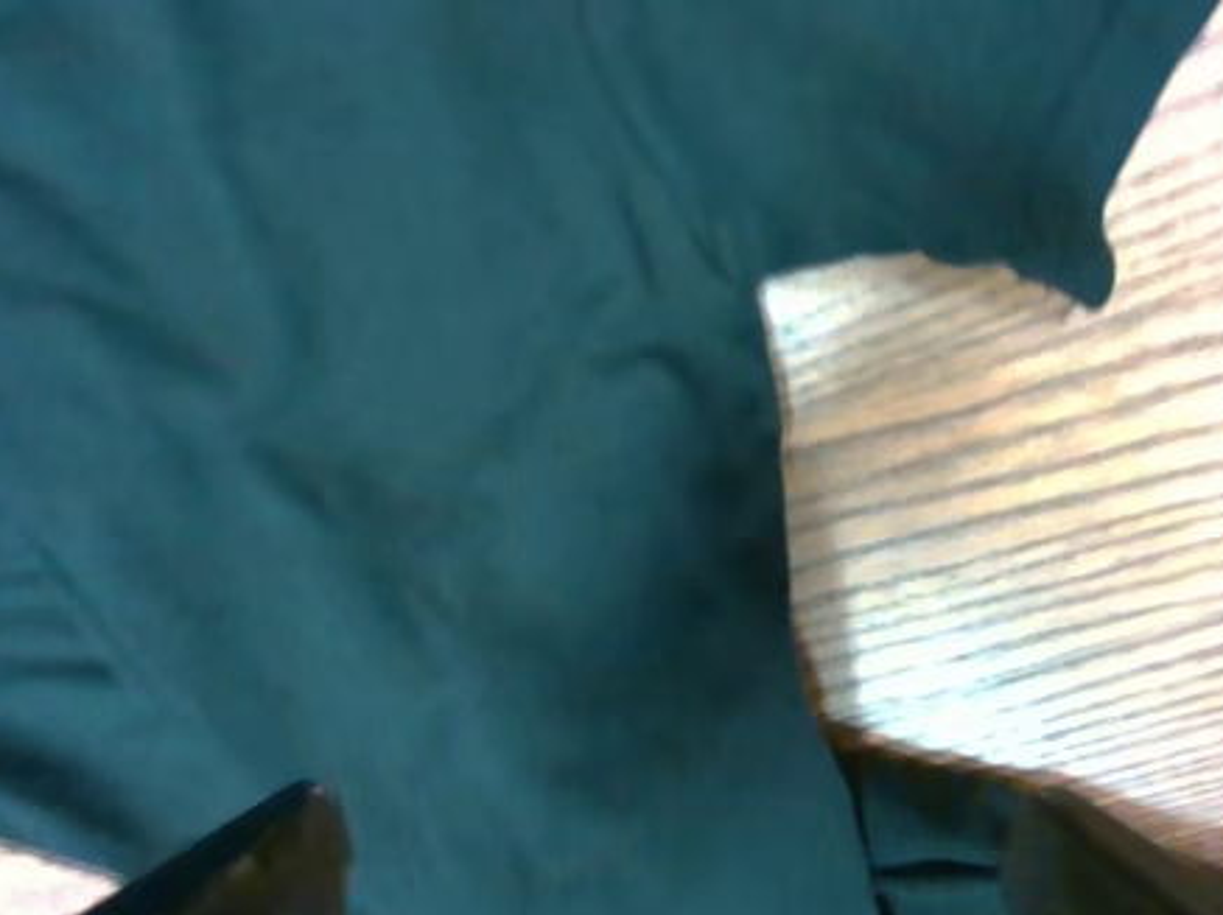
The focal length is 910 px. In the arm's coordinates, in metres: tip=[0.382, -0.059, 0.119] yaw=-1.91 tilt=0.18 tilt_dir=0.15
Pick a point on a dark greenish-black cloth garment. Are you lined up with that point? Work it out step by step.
Dark greenish-black cloth garment: pixel (286, 488)
Going straight down, the gripper lands at: (722, 505)
Gap right in the picture ≈ -0.109 m
Gap up in the picture ≈ 0.001 m
Picture right, in the arm's axes = (cos(yaw), sin(yaw)) = (cos(-1.91), sin(-1.91)) = (-0.333, -0.943)
Picture up, in the arm's axes = (-sin(yaw), cos(yaw)) = (0.943, -0.333)
Move = gap right × picture right + gap up × picture up = -0.109 × (-0.333, -0.943) + 0.001 × (0.943, -0.333) = (0.037, 0.102) m
New position = tip + move = (0.382, -0.059) + (0.037, 0.102) = (0.419, 0.043) m
Length of the move = √(0.037² + 0.102²) = 0.109 m
Lined up (within 0.02 m)? 0.109 ≥ 0.02, so no
